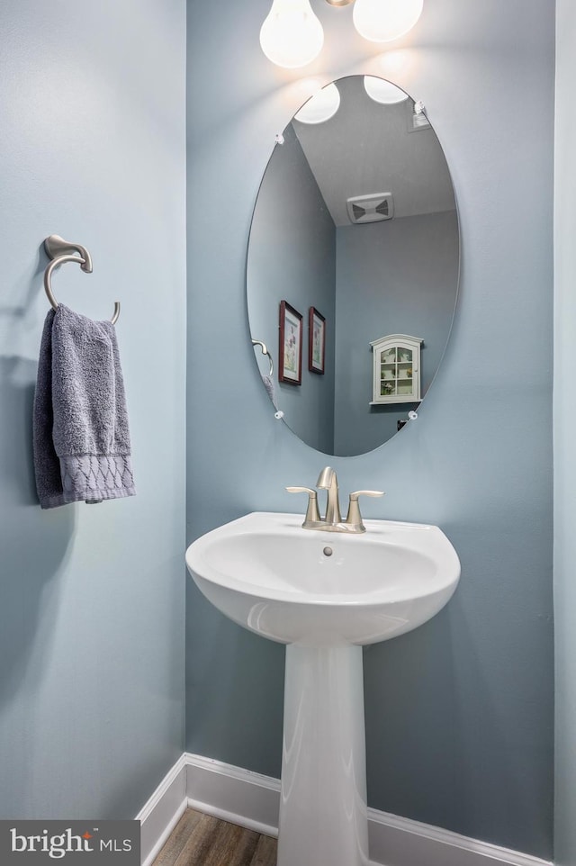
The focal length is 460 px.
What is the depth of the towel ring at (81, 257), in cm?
86.2
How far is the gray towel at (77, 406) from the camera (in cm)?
83.4
